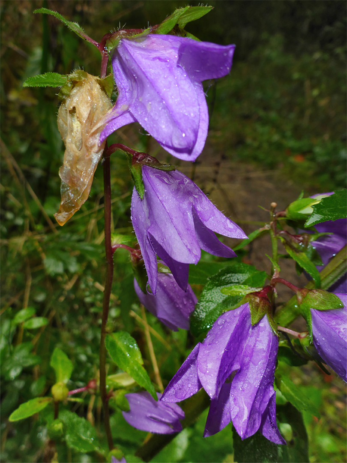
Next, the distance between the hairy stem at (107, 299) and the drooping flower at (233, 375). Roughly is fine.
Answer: Approximately 2 in.
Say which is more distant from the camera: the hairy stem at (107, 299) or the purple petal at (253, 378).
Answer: The hairy stem.
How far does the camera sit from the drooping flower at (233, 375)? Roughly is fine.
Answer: Approximately 5 in.
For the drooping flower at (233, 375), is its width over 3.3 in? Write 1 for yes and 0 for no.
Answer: 0
